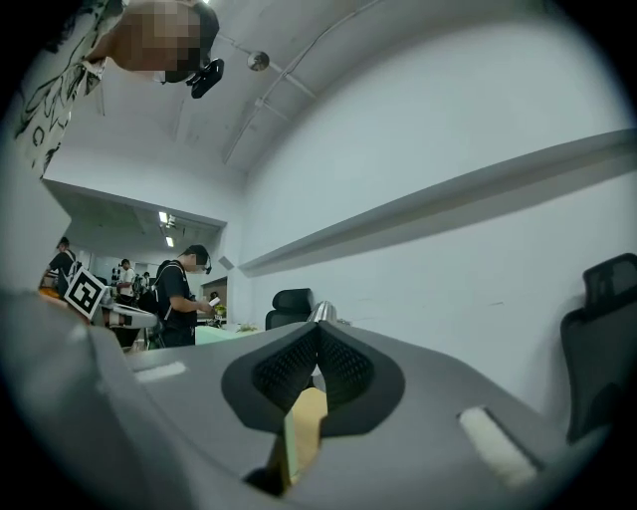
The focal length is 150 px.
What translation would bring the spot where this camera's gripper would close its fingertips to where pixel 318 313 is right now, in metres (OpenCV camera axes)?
(0.006, 0.050, 0.126)

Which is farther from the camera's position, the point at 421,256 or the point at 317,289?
the point at 317,289

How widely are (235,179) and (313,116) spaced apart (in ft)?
5.40

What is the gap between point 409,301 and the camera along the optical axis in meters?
0.61

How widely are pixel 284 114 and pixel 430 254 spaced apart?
6.598 feet

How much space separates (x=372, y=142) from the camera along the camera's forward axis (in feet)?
2.28

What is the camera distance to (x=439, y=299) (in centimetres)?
52.2

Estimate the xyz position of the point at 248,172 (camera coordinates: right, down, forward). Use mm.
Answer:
(-1220, -1338, 2316)

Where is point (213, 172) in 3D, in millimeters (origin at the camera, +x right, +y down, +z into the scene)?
(-1624, -1189, 1902)

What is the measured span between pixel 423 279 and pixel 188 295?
1515 millimetres

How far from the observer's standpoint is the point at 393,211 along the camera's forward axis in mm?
679

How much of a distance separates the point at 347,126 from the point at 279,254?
1160 millimetres

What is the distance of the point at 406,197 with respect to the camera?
1.854 feet

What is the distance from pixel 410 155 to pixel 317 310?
28.87 inches

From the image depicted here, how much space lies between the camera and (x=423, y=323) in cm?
54.6

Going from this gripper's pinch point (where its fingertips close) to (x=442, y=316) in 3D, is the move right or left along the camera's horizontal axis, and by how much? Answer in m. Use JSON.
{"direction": "right", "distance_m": 0.530}

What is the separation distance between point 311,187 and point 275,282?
3.044 ft

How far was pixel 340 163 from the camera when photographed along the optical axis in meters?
0.84

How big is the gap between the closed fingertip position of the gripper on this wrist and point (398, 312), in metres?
0.70

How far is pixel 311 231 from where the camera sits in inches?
36.53

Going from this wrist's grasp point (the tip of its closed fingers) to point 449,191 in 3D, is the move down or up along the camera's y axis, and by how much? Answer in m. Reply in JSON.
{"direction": "up", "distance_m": 0.301}

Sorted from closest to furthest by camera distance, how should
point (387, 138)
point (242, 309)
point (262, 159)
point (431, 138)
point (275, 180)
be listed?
point (431, 138), point (387, 138), point (275, 180), point (242, 309), point (262, 159)

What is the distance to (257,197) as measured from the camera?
1729 mm

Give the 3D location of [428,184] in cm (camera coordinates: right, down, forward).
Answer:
(43.3, -25.6, 48.8)

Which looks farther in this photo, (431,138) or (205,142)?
(205,142)

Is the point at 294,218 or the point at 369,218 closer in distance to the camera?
the point at 369,218

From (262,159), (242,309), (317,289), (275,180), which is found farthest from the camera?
(262,159)
